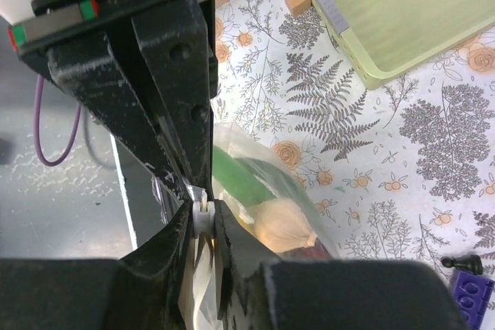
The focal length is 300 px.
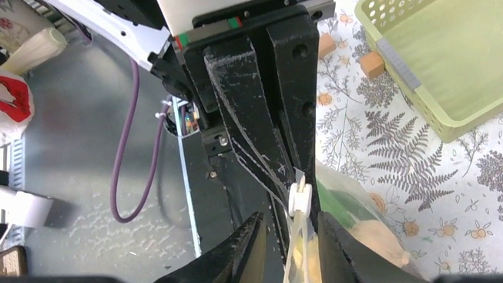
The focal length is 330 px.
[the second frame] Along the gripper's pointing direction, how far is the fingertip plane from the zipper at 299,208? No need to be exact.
1 inch.

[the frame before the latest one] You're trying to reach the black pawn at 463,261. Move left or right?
Right.

